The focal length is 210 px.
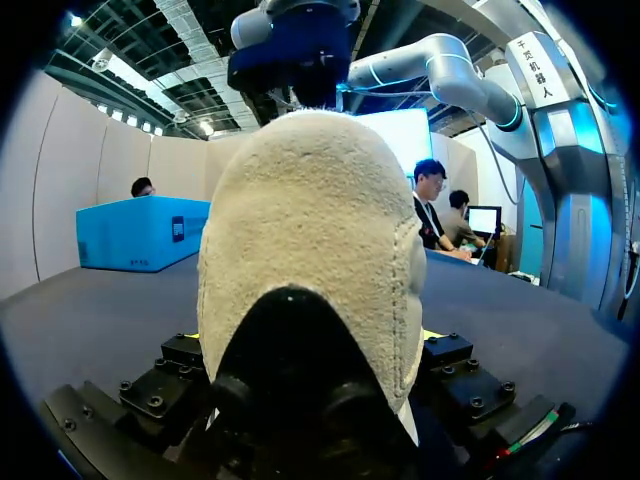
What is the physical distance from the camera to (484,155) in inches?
85.85

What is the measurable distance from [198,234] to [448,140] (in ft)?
9.277

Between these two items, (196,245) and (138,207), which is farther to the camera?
(196,245)

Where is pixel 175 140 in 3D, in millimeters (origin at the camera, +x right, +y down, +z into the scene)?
(-1798, -1309, 1975)

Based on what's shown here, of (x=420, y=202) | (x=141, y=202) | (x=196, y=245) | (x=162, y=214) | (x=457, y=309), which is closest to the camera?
(x=457, y=309)

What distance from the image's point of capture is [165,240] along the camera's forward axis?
34.0 centimetres

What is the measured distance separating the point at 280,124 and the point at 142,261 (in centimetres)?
40.3

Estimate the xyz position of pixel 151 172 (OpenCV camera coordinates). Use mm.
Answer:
(-1983, -856, 1823)

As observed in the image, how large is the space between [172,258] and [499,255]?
2.851 meters

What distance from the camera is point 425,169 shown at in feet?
3.753

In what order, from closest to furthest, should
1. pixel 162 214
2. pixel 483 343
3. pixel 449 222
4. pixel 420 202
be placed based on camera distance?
1. pixel 483 343
2. pixel 162 214
3. pixel 420 202
4. pixel 449 222

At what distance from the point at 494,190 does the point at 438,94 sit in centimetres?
277.7

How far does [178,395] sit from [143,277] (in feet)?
1.147

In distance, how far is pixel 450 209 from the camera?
172.2 centimetres

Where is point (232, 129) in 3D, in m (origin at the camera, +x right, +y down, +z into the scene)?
(-2.256, -3.021, 4.640)

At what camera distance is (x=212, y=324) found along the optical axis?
1.96 inches

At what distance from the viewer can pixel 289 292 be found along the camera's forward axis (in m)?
0.045

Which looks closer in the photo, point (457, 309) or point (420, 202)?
point (457, 309)

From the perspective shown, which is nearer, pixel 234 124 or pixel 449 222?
pixel 449 222

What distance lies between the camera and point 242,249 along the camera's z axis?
50 millimetres

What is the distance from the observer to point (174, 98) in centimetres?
300.5

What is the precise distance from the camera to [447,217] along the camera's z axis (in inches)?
66.56

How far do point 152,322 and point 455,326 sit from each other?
288 millimetres
